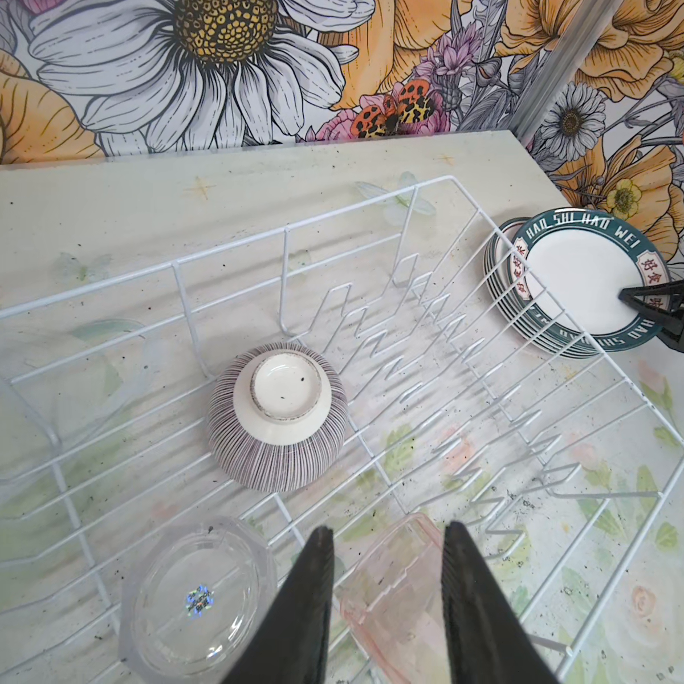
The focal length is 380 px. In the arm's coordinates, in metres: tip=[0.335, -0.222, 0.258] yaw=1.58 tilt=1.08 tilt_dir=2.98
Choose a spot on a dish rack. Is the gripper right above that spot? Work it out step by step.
Dish rack: pixel (33, 461)
Spot straight below the gripper: (287, 587)
Error right in the picture ≈ -0.187 m
Error up in the picture ≈ 0.070 m
Picture right, in the arm's axes = (cos(yaw), sin(yaw)) = (cos(1.58), sin(1.58)) = (-0.009, 1.000)
Picture up, in the arm's axes = (-sin(yaw), cos(yaw)) = (-1.000, -0.009)
Move = error right * picture right + error up * picture up = -0.187 * (-0.009, 1.000) + 0.070 * (-1.000, -0.009) = (-0.068, -0.188) m
Goal = tip + move = (0.335, -0.222) + (-0.068, -0.188) = (0.267, -0.410) m
Length of the move = sqrt((-0.068)^2 + (-0.188)^2) = 0.200 m
Lined up (within 0.02 m)? 0.200 >= 0.02, so no
